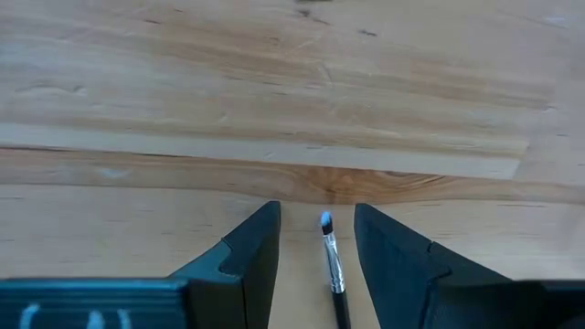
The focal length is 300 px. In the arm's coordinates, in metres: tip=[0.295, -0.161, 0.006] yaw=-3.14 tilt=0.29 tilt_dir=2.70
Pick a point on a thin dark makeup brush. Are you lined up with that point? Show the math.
Thin dark makeup brush: at (331, 265)
Spot straight below the gripper: (316, 209)
Error right in the picture ≈ 0.007 m
Error up in the picture ≈ -0.028 m
Picture right, in the arm's axes = (cos(yaw), sin(yaw)) = (cos(-3.14), sin(-3.14)) = (-1.000, -0.002)
Picture up, in the arm's axes = (-sin(yaw), cos(yaw)) = (0.002, -1.000)
Move = error right × picture right + error up × picture up = 0.007 × (-1.000, -0.002) + (-0.028) × (0.002, -1.000) = (-0.007, 0.028) m
Target = tip + move = (0.295, -0.161) + (-0.007, 0.028) = (0.288, -0.133) m
Distance to move = √((-0.007)² + 0.028²) = 0.029 m
Lined up (within 0.02 m)? 0.029 ≥ 0.02, so no
